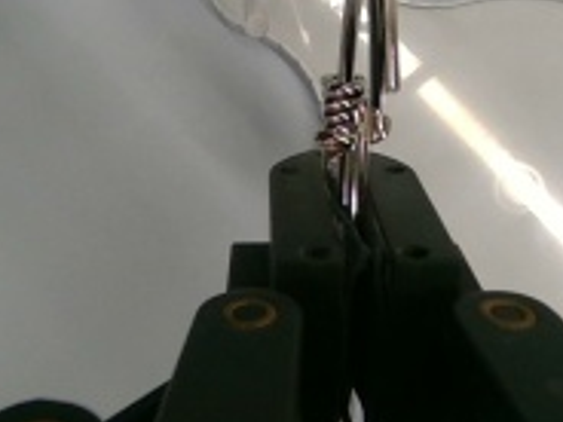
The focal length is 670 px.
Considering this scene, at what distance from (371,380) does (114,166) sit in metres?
0.244

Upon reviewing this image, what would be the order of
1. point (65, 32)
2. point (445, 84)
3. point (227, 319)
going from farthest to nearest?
1. point (65, 32)
2. point (445, 84)
3. point (227, 319)

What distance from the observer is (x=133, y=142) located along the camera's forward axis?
0.308m

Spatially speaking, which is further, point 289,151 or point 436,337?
point 289,151

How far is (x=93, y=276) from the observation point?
0.313 m

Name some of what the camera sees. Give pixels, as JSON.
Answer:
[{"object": "ring", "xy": [365, 44]}]

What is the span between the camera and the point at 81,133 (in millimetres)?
309

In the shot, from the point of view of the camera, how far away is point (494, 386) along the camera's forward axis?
0.063m

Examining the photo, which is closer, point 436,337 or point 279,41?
point 436,337

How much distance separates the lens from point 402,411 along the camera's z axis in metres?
0.084

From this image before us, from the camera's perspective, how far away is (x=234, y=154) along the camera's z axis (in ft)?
0.998

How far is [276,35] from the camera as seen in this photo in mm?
288

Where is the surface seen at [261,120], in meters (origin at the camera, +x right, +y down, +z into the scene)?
(-0.009, -0.041, 0.302)

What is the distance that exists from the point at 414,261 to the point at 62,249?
0.262m

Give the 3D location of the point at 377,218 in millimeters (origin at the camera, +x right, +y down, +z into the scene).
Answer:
(13, 1, 92)

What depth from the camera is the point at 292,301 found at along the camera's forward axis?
76 millimetres

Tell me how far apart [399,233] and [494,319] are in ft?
0.058

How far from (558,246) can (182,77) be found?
0.182 metres
